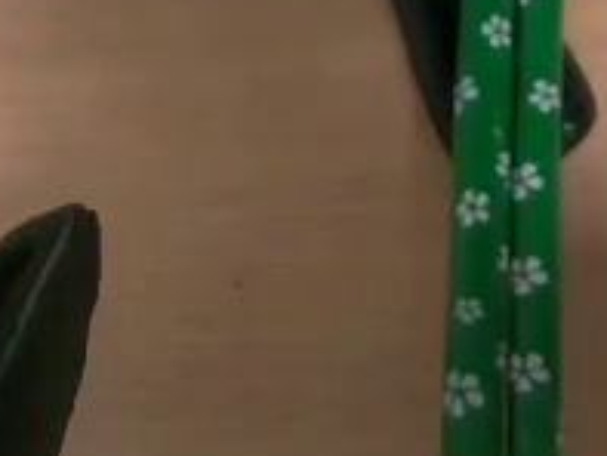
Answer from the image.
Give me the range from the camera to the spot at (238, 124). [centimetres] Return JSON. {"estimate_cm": 14.3}
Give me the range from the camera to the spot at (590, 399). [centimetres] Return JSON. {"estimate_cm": 12.8}
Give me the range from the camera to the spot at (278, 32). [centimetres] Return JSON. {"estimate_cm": 14.6}
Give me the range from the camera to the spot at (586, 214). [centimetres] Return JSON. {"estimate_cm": 13.4}
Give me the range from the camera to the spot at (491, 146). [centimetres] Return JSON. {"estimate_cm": 12.1}
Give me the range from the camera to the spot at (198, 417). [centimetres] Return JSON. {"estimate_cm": 13.4}
